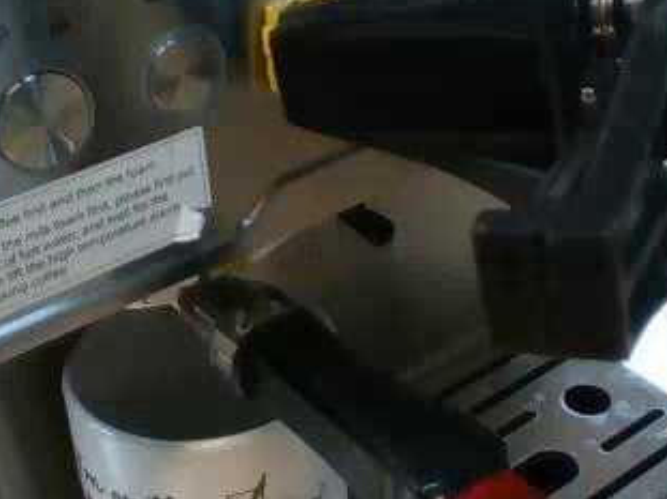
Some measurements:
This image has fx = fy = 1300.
Operator: Determine whether the spot at 179,22 or the spot at 95,431 is closer to the camera.
Robot: the spot at 179,22
Operator: Measure how far the spot at 490,459 and the spot at 520,380 are from each other.
Robot: 0.243 metres
Operator: What's the z-distance of the spot at 490,459 from the camera?
Robot: 0.274 metres
Operator: Figure out whether the spot at 41,330 or the spot at 520,380 is nearer the camera.
Robot: the spot at 41,330
